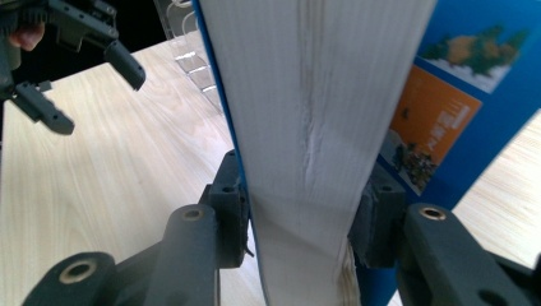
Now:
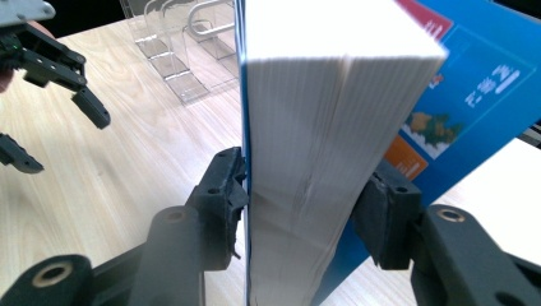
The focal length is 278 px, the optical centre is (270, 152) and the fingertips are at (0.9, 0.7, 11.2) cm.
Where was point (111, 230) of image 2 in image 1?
[149, 236]
